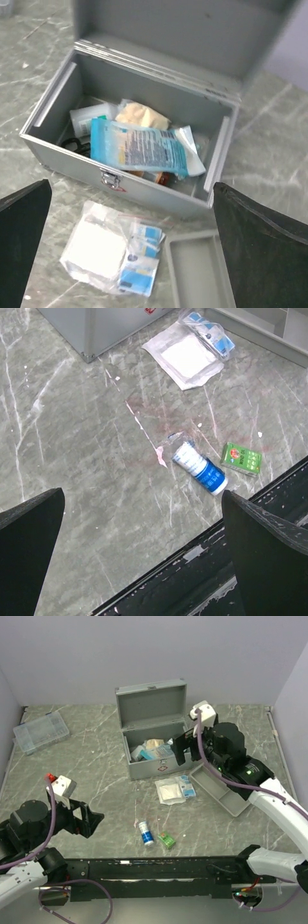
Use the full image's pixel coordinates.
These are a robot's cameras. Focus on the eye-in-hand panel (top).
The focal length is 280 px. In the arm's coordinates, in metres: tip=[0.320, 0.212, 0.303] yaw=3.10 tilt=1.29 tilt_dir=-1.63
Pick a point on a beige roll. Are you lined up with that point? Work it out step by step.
Beige roll: at (140, 115)
Spot straight below the gripper: (129, 243)
Gap right in the picture ≈ 0.016 m
Gap up in the picture ≈ 0.196 m
Picture right, in the arm's axes = (cos(yaw), sin(yaw)) = (cos(3.10), sin(3.10)) = (-0.999, 0.042)
Picture up, in the arm's axes = (-sin(yaw), cos(yaw)) = (-0.042, -0.999)
Move = gap right × picture right + gap up × picture up = 0.016 × (-0.999, 0.042) + 0.196 × (-0.042, -0.999) = (-0.024, -0.195) m
Goal = tip + move = (0.320, 0.212) + (-0.024, -0.195) = (0.296, 0.017) m
Distance to move = √((-0.024)² + (-0.195)²) = 0.196 m
Lined up (within 0.02 m)? 0.196 ≥ 0.02, so no
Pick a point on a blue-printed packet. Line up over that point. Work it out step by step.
Blue-printed packet: at (139, 149)
Spot straight below the gripper: (129, 243)
Gap right in the picture ≈ 0.013 m
Gap up in the picture ≈ 0.134 m
Picture right, in the arm's axes = (cos(yaw), sin(yaw)) = (cos(3.10), sin(3.10)) = (-0.999, 0.042)
Picture up, in the arm's axes = (-sin(yaw), cos(yaw)) = (-0.042, -0.999)
Move = gap right × picture right + gap up × picture up = 0.013 × (-0.999, 0.042) + 0.134 × (-0.042, -0.999) = (-0.019, -0.133) m
Goal = tip + move = (0.320, 0.212) + (-0.019, -0.133) = (0.301, 0.079) m
Distance to move = √((-0.019)² + (-0.133)²) = 0.134 m
Lined up before the move (within 0.02 m)? 0.134 ≥ 0.02, so no
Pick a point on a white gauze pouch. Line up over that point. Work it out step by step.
White gauze pouch: at (97, 247)
Spot straight below the gripper: (129, 243)
Gap right in the picture ≈ -0.045 m
Gap up in the picture ≈ -0.005 m
Picture right, in the arm's axes = (cos(yaw), sin(yaw)) = (cos(3.10), sin(3.10)) = (-0.999, 0.042)
Picture up, in the arm's axes = (-sin(yaw), cos(yaw)) = (-0.042, -0.999)
Move = gap right × picture right + gap up × picture up = -0.045 × (-0.999, 0.042) + (-0.005) × (-0.042, -0.999) = (0.045, 0.003) m
Goal = tip + move = (0.320, 0.212) + (0.045, 0.003) = (0.365, 0.215) m
Distance to move = √(0.045² + 0.003²) = 0.045 m
Lined up before the move (within 0.02 m)? 0.045 ≥ 0.02, so no
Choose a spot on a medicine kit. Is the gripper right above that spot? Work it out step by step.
Medicine kit: at (75, 160)
Spot straight below the gripper: (129, 243)
Gap right in the picture ≈ -0.070 m
Gap up in the picture ≈ 0.091 m
Picture right, in the arm's axes = (cos(yaw), sin(yaw)) = (cos(3.10), sin(3.10)) = (-0.999, 0.042)
Picture up, in the arm's axes = (-sin(yaw), cos(yaw)) = (-0.042, -0.999)
Move = gap right × picture right + gap up × picture up = -0.070 × (-0.999, 0.042) + 0.091 × (-0.042, -0.999) = (0.066, -0.094) m
Goal = tip + move = (0.320, 0.212) + (0.066, -0.094) = (0.386, 0.118) m
Distance to move = √(0.066² + (-0.094)²) = 0.115 m
Lined up (within 0.02 m)? 0.115 ≥ 0.02, so no
